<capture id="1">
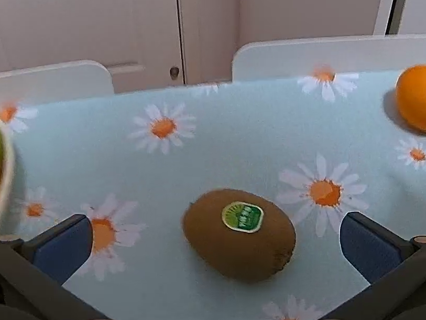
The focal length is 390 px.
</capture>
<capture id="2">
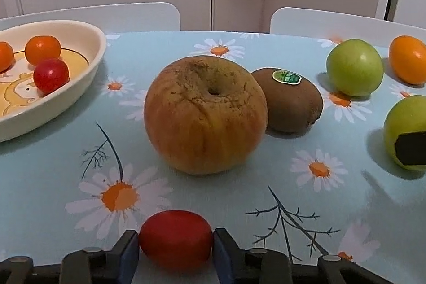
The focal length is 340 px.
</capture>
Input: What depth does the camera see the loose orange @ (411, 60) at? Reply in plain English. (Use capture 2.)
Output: Roughly 28 cm.
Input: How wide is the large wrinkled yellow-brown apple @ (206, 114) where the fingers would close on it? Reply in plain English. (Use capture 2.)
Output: Looks like 7 cm.
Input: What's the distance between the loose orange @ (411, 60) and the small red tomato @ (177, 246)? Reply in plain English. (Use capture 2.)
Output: Around 31 cm, point to point.
